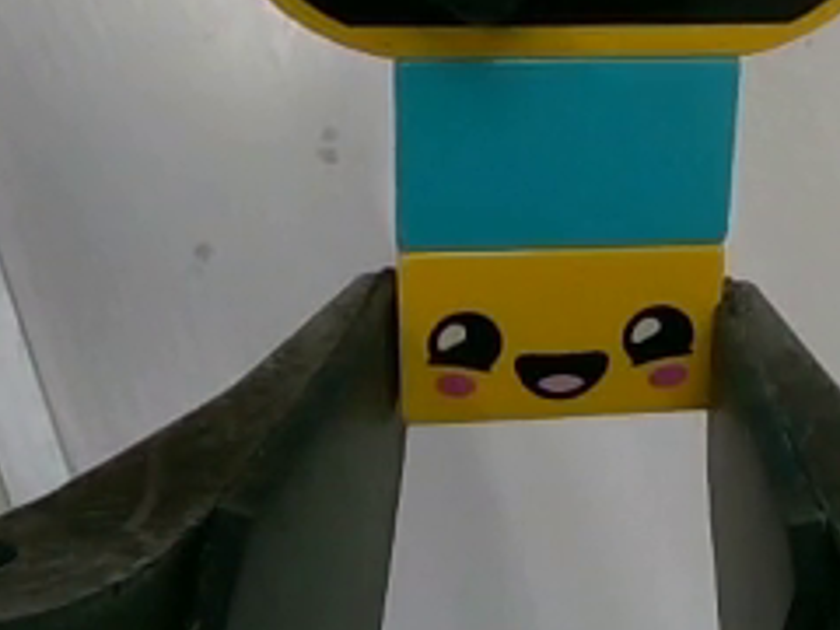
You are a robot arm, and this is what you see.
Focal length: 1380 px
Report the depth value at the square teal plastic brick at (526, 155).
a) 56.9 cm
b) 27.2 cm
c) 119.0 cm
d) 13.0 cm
d)
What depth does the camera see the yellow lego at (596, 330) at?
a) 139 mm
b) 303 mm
a)
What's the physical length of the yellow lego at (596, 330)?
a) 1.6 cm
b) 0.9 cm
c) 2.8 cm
c)
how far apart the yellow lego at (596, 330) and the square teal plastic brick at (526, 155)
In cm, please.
2.1 cm
